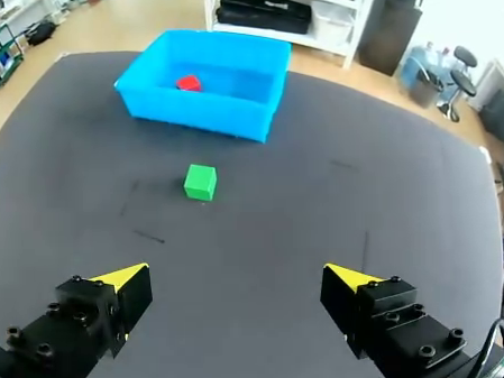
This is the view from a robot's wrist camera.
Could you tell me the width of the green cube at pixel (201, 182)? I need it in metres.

0.035 metres or so.

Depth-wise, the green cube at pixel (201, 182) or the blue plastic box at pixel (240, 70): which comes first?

Looks like the green cube.

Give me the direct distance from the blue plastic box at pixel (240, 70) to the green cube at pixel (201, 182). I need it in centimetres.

Close to 24.2 centimetres.

